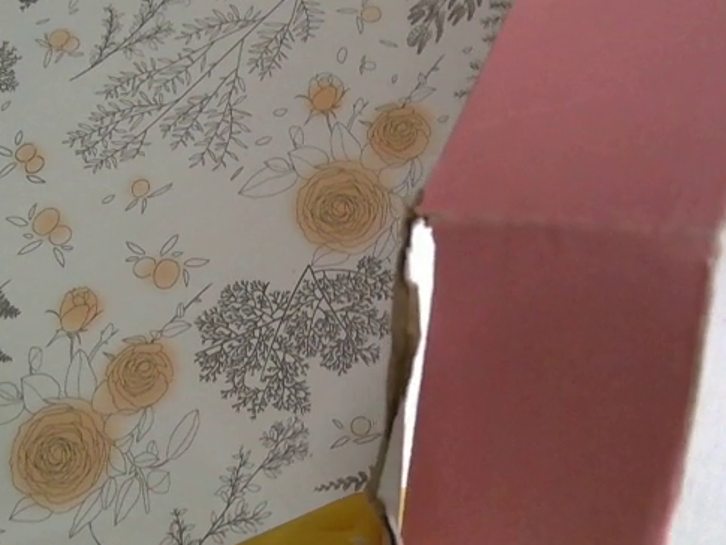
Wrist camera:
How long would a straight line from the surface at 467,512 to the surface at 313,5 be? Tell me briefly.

Straight line: 27.2 cm.

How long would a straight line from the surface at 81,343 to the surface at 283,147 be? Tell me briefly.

Straight line: 11.7 cm.

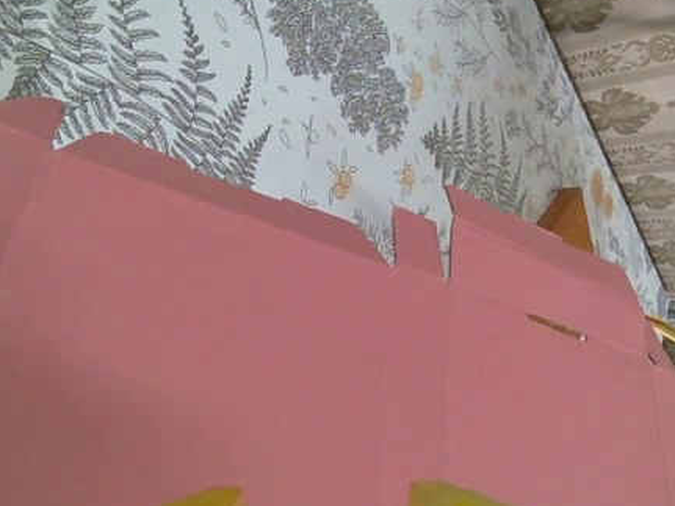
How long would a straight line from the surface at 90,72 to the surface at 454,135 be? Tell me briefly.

Straight line: 26.2 cm.

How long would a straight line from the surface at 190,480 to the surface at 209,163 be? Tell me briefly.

Straight line: 14.4 cm.

